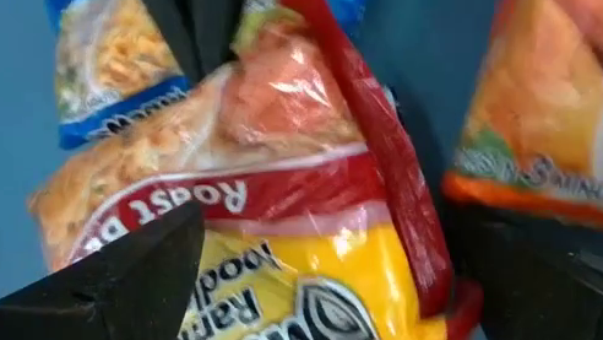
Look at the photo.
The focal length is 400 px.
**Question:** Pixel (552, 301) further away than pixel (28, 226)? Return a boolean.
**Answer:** false

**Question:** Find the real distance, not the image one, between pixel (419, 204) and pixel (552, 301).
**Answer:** 0.032 m

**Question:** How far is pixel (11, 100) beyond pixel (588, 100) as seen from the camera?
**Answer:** 0.149 m

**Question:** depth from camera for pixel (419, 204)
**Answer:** 0.094 m

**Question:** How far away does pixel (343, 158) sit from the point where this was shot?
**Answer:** 0.098 m

